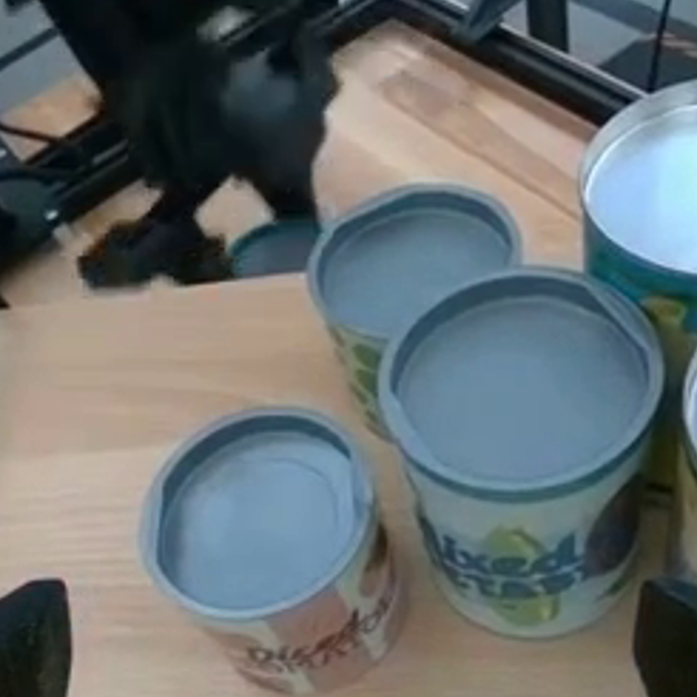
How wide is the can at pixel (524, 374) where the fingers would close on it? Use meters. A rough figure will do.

0.06 meters

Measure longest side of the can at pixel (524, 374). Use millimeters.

99 millimeters

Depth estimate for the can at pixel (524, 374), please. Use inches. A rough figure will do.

9 inches

